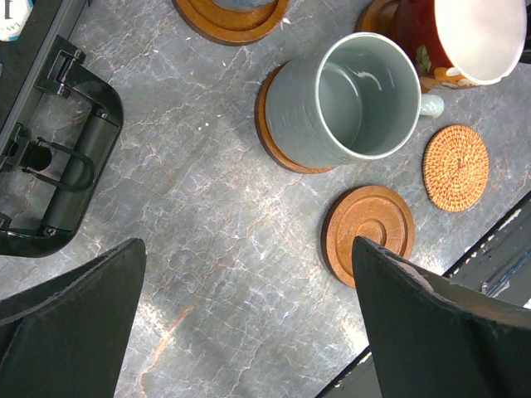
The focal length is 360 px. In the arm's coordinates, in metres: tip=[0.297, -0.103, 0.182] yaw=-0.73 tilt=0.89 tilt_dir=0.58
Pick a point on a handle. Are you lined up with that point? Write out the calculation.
Handle: at (432, 101)
Where the gripper would land if it went straight down: (189, 214)
Gap right in the image ~ 0.185 m
Gap up in the image ~ 0.092 m
Image right, in the arm's axes = (cos(yaw), sin(yaw)) = (cos(-0.73), sin(-0.73)) = (0.745, -0.667)
Image up, in the arm's axes = (-sin(yaw), cos(yaw)) = (0.667, 0.745)
Move = gap right * image right + gap up * image up = 0.185 * (0.745, -0.667) + 0.092 * (0.667, 0.745) = (0.199, -0.055) m
Target = tip + move = (0.297, -0.103) + (0.199, -0.055) = (0.496, -0.158) m
Length of the move = sqrt(0.199**2 + (-0.055)**2) = 0.206 m
Lined up (within 0.02 m)? 0.206 >= 0.02, so no
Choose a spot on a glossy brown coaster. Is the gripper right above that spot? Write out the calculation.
Glossy brown coaster: at (273, 151)
Where the gripper would land if it went straight down: (189, 214)
Gap right in the image ~ 0.076 m
Gap up in the image ~ 0.056 m
Image right, in the arm's axes = (cos(yaw), sin(yaw)) = (cos(-0.73), sin(-0.73)) = (0.745, -0.667)
Image up, in the arm's axes = (-sin(yaw), cos(yaw)) = (0.667, 0.745)
Move = gap right * image right + gap up * image up = 0.076 * (0.745, -0.667) + 0.056 * (0.667, 0.745) = (0.094, -0.009) m
Target = tip + move = (0.297, -0.103) + (0.094, -0.009) = (0.391, -0.112) m
Length of the move = sqrt(0.094**2 + (-0.009)**2) = 0.094 m
Lined up (within 0.02 m)? 0.094 >= 0.02, so no
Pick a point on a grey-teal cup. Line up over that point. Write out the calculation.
Grey-teal cup: at (347, 103)
Where the gripper would land if it went straight down: (189, 214)
Gap right in the image ~ 0.149 m
Gap up in the image ~ 0.103 m
Image right, in the arm's axes = (cos(yaw), sin(yaw)) = (cos(-0.73), sin(-0.73)) = (0.745, -0.667)
Image up, in the arm's axes = (-sin(yaw), cos(yaw)) = (0.667, 0.745)
Move = gap right * image right + gap up * image up = 0.149 * (0.745, -0.667) + 0.103 * (0.667, 0.745) = (0.180, -0.023) m
Target = tip + move = (0.297, -0.103) + (0.180, -0.023) = (0.477, -0.126) m
Length of the move = sqrt(0.180**2 + (-0.023)**2) = 0.181 m
Lined up before moving (within 0.02 m)? 0.181 >= 0.02, so no
